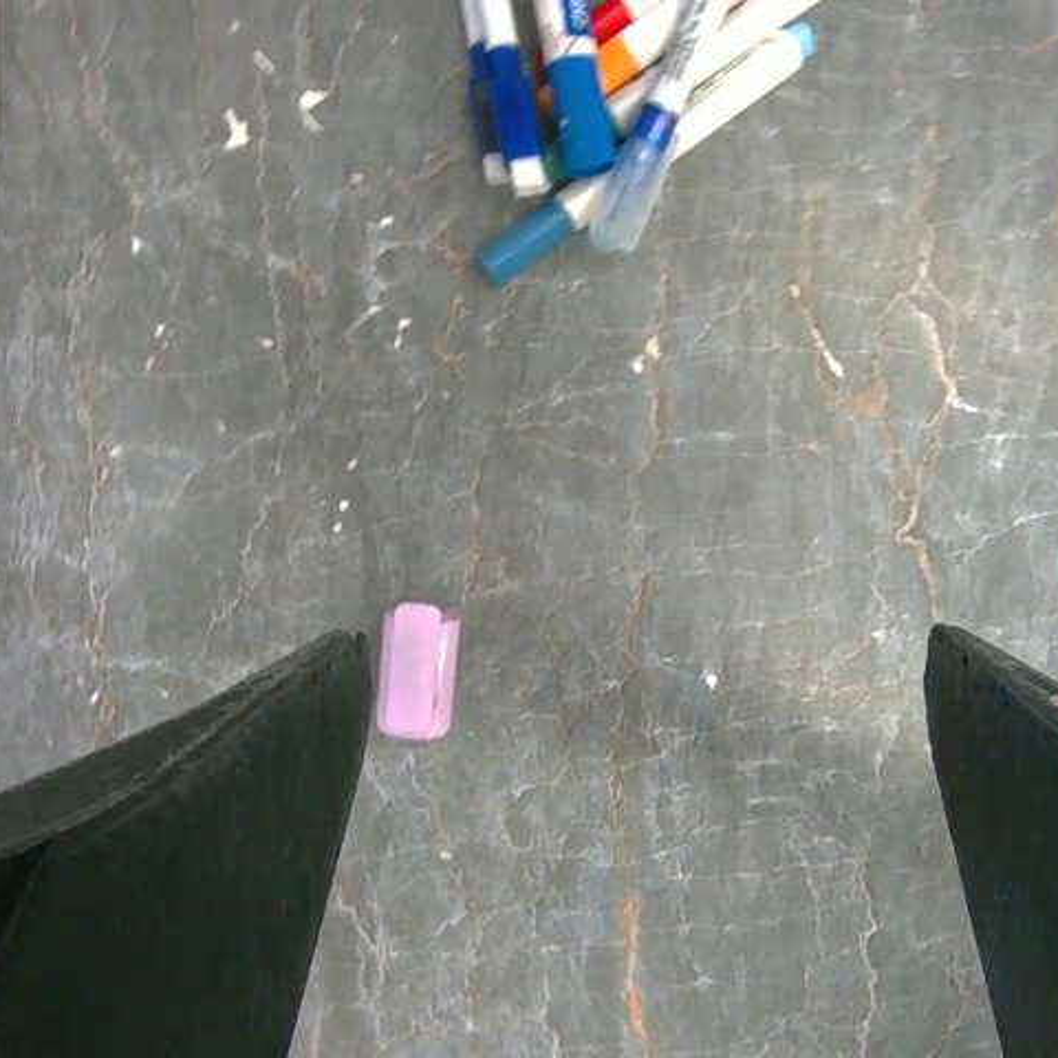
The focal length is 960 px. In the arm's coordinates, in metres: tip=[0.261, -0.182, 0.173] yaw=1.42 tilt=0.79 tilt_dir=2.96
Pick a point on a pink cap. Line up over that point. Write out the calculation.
Pink cap: pixel (417, 627)
Spot straight below the gripper: (635, 544)
Error right in the picture ≈ -0.067 m
Error up in the picture ≈ -0.022 m
Picture right, in the arm's axes = (cos(yaw), sin(yaw)) = (cos(1.42), sin(1.42)) = (0.150, 0.989)
Picture up, in the arm's axes = (-sin(yaw), cos(yaw)) = (-0.989, 0.150)
Move = error right × picture right + error up × picture up = -0.067 × (0.150, 0.989) + (-0.022) × (-0.989, 0.150) = (0.012, -0.070) m
Target = tip + move = (0.261, -0.182) + (0.012, -0.070) = (0.273, -0.252) m
Length of the move = √(0.012² + (-0.070)²) = 0.071 m
Already lined up (within 0.02 m)? 0.071 ≥ 0.02, so no
